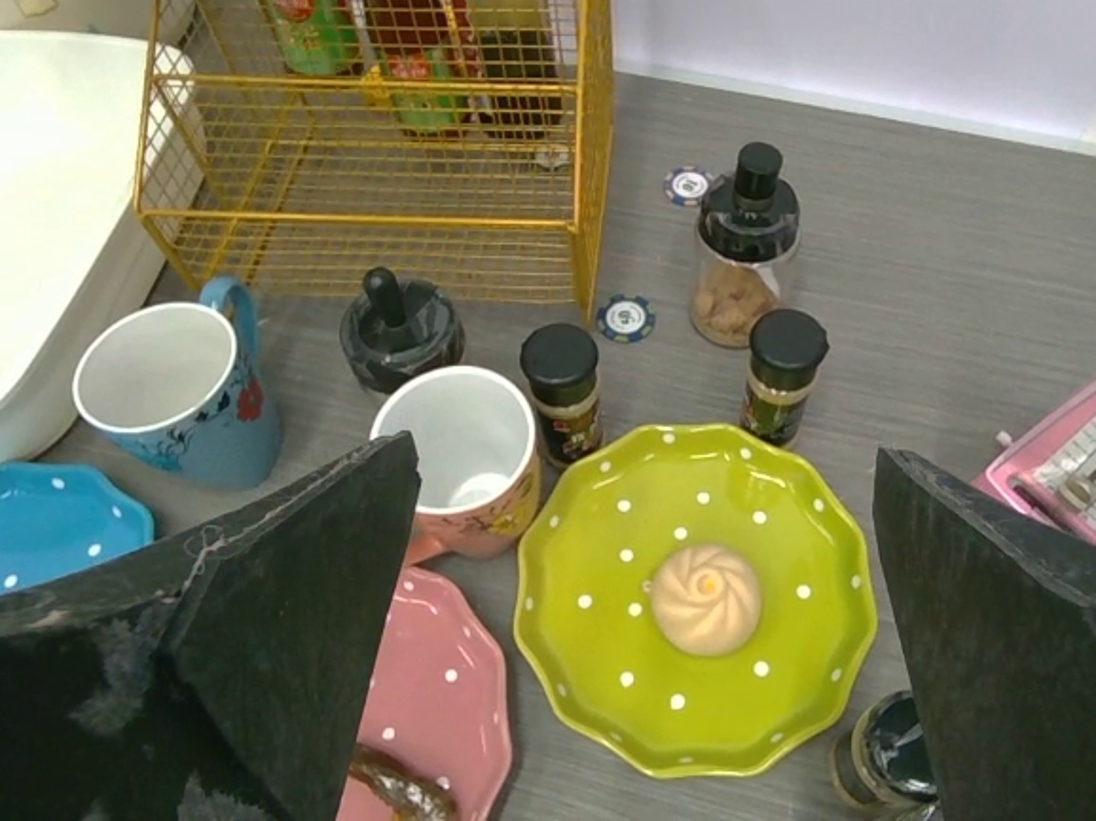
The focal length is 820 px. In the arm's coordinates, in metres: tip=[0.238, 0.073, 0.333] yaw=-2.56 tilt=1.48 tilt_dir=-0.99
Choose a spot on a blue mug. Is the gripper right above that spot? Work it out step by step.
Blue mug: pixel (169, 393)
Going straight down, the gripper lands at: (660, 754)
Error right in the picture ≈ -0.280 m
Error up in the picture ≈ 0.178 m
Picture right, in the arm's axes = (cos(yaw), sin(yaw)) = (cos(-2.56), sin(-2.56)) = (-0.836, -0.549)
Picture up, in the arm's axes = (-sin(yaw), cos(yaw)) = (0.549, -0.836)
Move = error right × picture right + error up × picture up = -0.280 × (-0.836, -0.549) + 0.178 × (0.549, -0.836) = (0.332, 0.005) m
New position = tip + move = (0.238, 0.073) + (0.332, 0.005) = (0.570, 0.078) m
Length of the move = √(0.332² + 0.005²) = 0.332 m
Lined up (within 0.02 m)? 0.332 ≥ 0.02, so no
